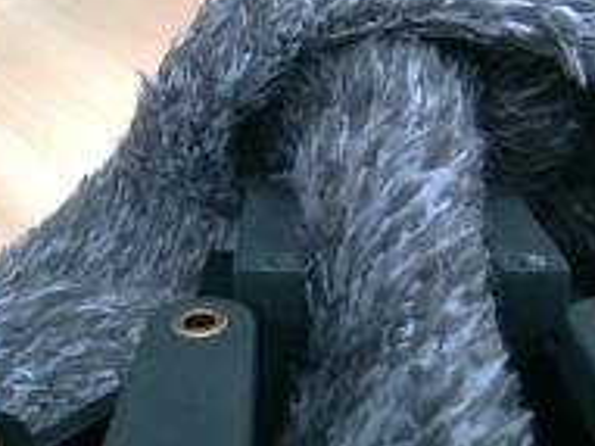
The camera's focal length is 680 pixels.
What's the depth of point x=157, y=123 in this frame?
10.2 centimetres.
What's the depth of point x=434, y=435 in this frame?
6.7 centimetres.
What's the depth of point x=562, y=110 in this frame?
9.3 centimetres.
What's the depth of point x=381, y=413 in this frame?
7.0 centimetres.
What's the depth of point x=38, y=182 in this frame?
18.6 centimetres.
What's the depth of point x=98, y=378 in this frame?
9.1 centimetres.
